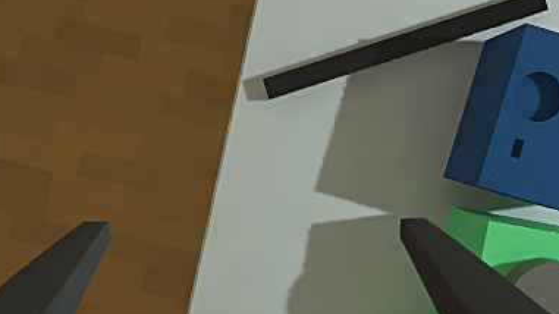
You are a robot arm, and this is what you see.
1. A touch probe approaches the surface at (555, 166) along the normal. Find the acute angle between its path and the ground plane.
About 90 deg.
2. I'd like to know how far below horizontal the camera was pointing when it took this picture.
About 87 deg.
